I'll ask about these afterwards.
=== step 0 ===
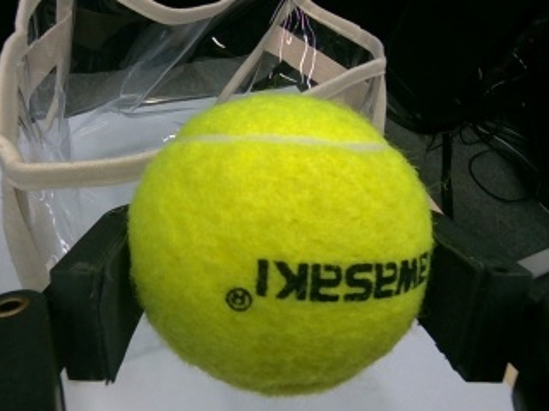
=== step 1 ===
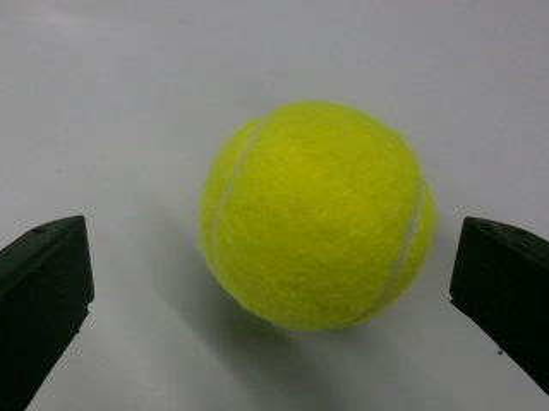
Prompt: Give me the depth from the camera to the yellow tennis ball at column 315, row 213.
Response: 8.4 cm

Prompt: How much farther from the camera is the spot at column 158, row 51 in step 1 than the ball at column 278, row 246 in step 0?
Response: 11.6 cm

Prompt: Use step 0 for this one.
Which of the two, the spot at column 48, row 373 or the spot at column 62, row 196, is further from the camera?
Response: the spot at column 62, row 196

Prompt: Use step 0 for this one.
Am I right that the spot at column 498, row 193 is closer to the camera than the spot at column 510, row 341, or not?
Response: nope

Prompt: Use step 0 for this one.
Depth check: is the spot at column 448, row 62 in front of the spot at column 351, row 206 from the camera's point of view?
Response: nope

